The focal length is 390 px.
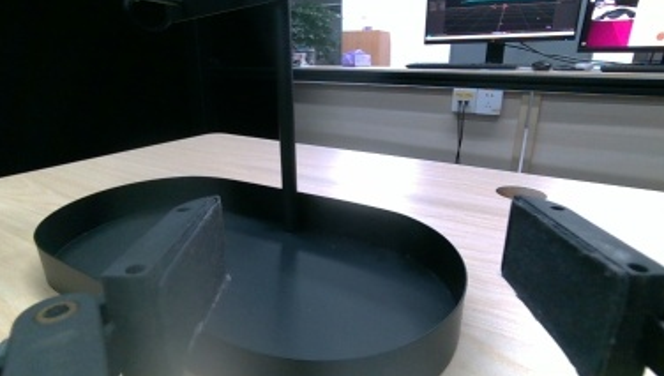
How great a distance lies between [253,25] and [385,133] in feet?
2.078

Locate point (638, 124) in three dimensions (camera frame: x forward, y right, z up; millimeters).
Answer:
(1110, 889, 184)

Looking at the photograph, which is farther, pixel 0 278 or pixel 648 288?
pixel 0 278

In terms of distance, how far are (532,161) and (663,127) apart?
13.64 inches

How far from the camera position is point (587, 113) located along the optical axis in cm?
117.7

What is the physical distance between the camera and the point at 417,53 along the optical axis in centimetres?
193.3

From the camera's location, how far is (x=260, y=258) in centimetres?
26.9

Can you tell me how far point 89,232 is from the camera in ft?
1.014

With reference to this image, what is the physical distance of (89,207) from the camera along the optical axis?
309 mm

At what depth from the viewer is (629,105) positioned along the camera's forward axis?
111.2 cm

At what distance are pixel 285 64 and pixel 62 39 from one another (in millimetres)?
776

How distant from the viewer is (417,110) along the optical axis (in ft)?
4.766

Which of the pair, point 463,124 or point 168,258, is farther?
point 463,124

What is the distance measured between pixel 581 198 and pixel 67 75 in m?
0.953

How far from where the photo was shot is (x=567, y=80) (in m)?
1.144

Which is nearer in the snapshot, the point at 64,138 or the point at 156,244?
the point at 156,244

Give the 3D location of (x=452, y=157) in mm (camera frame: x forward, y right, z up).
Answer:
(1436, 451, 111)

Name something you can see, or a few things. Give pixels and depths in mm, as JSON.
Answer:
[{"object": "tray", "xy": [373, 336], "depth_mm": 192}]
